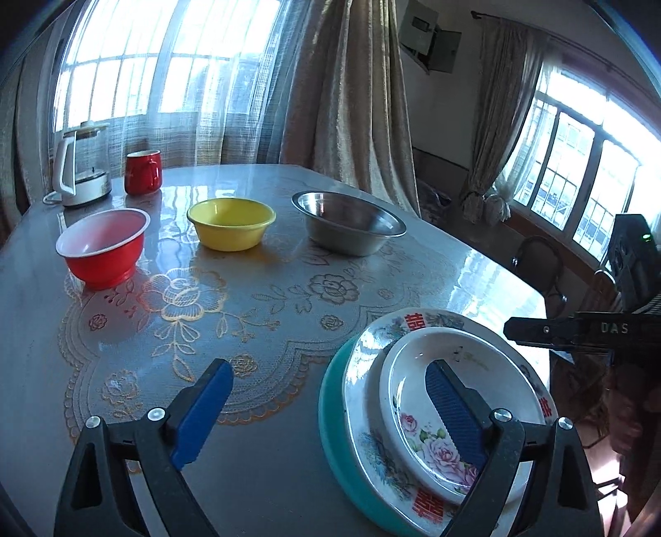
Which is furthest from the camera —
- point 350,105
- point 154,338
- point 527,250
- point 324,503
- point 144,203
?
point 527,250

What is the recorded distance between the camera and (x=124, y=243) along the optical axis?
0.17m

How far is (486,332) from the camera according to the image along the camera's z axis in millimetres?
209

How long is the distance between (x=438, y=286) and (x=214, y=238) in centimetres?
31.1

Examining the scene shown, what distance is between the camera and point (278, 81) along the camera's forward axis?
845mm

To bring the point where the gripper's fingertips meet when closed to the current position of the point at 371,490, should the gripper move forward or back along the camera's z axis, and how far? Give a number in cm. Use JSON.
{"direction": "back", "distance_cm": 4.3}

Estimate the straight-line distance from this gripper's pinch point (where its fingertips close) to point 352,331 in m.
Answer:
0.10

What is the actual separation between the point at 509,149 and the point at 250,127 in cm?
195.2

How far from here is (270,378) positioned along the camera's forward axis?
0.563 ft

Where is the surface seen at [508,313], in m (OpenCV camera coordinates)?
(0.302, 0.042, 0.346)

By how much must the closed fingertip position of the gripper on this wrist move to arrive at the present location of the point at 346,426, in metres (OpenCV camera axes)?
(0.009, 0.035, -0.016)

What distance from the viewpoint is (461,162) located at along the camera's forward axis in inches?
72.74

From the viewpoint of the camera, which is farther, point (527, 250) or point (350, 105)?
point (527, 250)

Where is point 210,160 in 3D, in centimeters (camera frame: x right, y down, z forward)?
(-50.1, -53.9, 89.2)

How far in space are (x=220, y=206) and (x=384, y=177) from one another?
1203mm

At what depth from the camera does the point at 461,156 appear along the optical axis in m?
1.82

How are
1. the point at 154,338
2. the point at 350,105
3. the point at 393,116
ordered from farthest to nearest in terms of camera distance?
the point at 393,116 → the point at 350,105 → the point at 154,338

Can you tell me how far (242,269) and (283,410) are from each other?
17.1 cm

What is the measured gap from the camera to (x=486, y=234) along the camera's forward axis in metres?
1.84

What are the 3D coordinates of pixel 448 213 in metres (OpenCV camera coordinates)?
(1.076, -0.669, 2.029)

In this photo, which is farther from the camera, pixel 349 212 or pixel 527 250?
pixel 527 250

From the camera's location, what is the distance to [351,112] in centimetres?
92.3

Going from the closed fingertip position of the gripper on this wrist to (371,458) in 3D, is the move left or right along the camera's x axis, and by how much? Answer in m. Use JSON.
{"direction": "right", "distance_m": 0.021}

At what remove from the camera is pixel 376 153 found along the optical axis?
1196mm

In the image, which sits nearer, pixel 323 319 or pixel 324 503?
pixel 324 503

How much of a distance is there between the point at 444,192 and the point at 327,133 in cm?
157.5

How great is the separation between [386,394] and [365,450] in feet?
0.13
